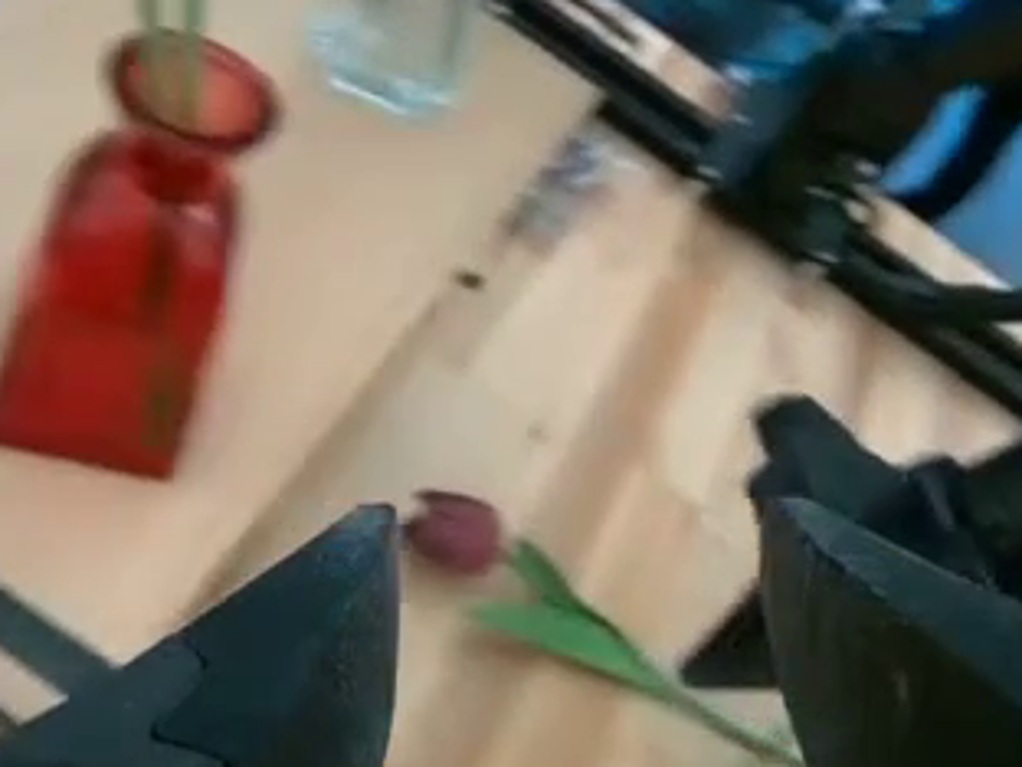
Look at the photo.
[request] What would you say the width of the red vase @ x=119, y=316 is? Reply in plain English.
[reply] In reality, the red vase @ x=119, y=316 is 4 cm wide.
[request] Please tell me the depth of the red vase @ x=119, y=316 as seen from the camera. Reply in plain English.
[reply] The red vase @ x=119, y=316 sits 25 cm from the camera.
